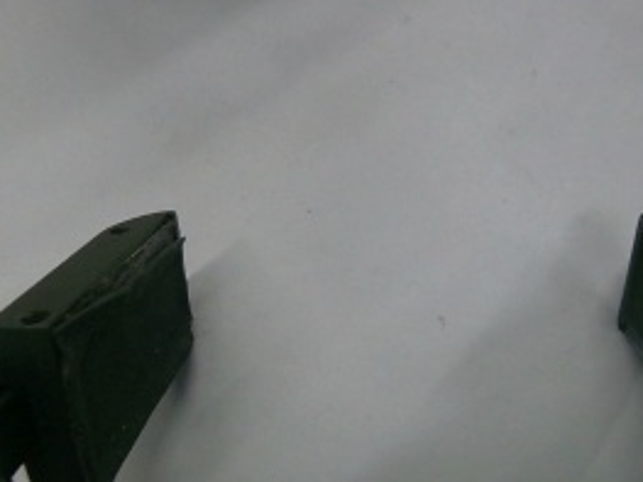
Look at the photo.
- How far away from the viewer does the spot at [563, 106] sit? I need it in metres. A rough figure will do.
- 0.12 metres
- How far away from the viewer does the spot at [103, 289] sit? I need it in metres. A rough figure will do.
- 0.07 metres
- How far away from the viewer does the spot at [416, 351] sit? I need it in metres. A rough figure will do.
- 0.10 metres
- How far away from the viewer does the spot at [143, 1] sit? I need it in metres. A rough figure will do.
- 0.14 metres
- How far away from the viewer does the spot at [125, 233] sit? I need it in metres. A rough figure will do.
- 0.08 metres
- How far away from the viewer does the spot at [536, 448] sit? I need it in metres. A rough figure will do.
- 0.09 metres
